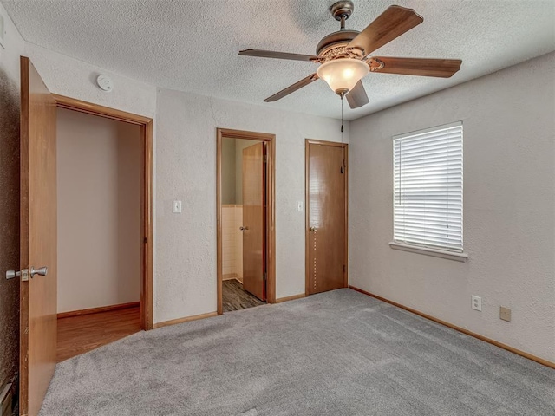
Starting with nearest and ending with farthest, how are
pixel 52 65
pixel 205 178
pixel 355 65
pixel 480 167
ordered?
pixel 355 65
pixel 52 65
pixel 480 167
pixel 205 178

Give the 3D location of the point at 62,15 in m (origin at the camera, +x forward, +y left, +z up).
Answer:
(1.77, 1.28, 1.15)

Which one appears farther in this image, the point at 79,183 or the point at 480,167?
the point at 79,183

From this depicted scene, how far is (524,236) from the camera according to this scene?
7.79 ft

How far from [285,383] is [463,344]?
5.43 feet

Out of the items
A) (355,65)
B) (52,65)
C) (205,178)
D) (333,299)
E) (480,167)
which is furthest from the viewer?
(333,299)

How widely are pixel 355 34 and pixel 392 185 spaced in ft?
7.75

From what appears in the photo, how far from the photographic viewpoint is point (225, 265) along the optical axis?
4.78 meters

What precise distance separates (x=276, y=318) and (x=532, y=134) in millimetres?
2798

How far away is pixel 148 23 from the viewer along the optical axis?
1857 millimetres

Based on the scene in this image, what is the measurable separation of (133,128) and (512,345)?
14.3 ft

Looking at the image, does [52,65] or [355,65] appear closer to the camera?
[355,65]

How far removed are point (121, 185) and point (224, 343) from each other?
2.20 meters

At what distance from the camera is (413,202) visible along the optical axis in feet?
10.9

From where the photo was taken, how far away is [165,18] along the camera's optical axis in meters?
1.80

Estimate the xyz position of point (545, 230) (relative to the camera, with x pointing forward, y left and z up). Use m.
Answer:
(2.25, -2.05, -0.18)

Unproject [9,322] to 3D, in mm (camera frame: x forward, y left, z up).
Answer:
(1832, 1659, -713)

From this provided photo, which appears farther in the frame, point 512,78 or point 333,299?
point 333,299

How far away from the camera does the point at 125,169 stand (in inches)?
138

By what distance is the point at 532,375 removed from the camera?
211 centimetres

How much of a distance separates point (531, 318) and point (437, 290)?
0.79 meters

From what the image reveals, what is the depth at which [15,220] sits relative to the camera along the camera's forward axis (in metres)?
1.91

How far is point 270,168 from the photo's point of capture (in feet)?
11.7
